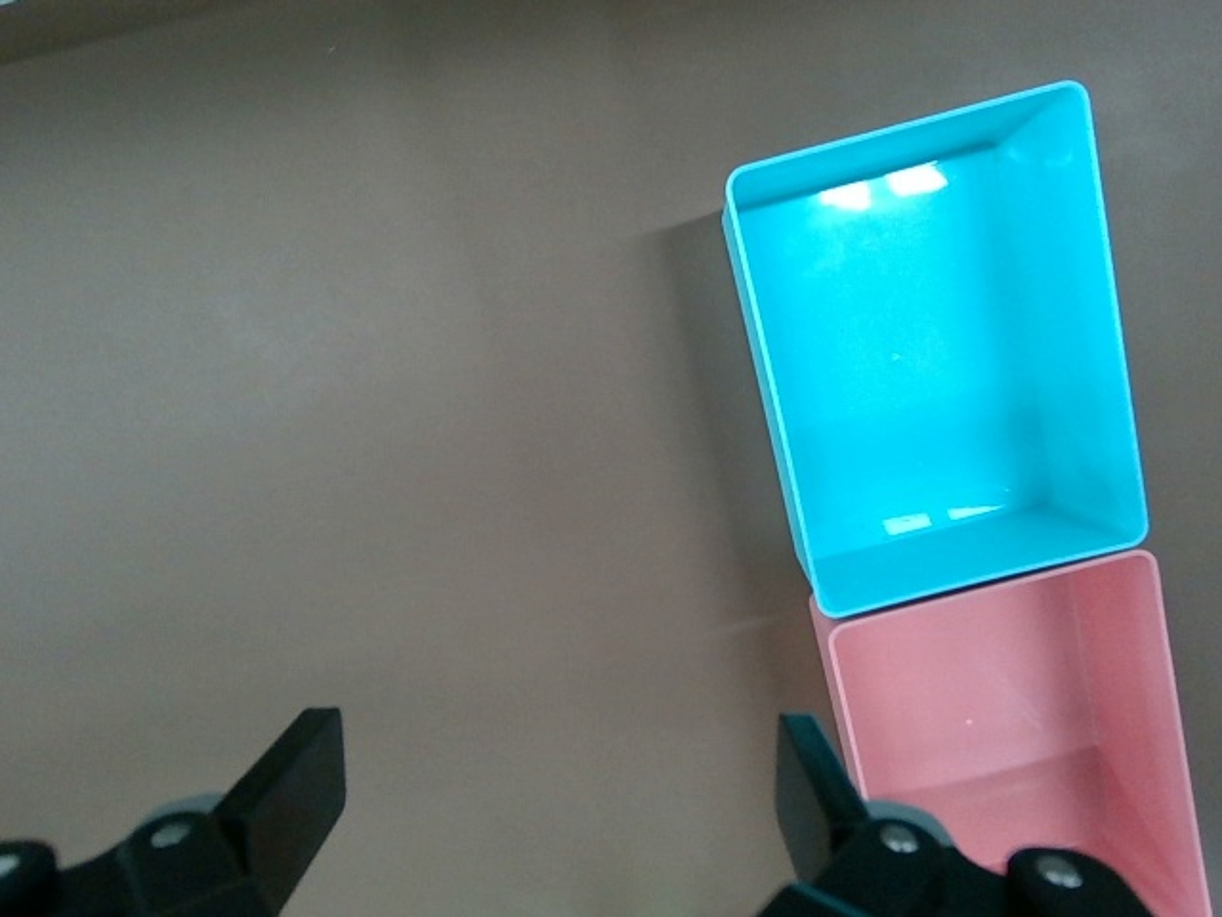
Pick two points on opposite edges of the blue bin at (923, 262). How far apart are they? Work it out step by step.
True span ≈ 32.3 cm
Opposite edges: (898, 127), (998, 578)
Span in the image = sqrt((998 - 898)^2 + (578 - 127)^2) = 462 px
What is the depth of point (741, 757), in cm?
65.6
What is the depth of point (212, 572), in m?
0.630
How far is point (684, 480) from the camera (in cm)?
61.6
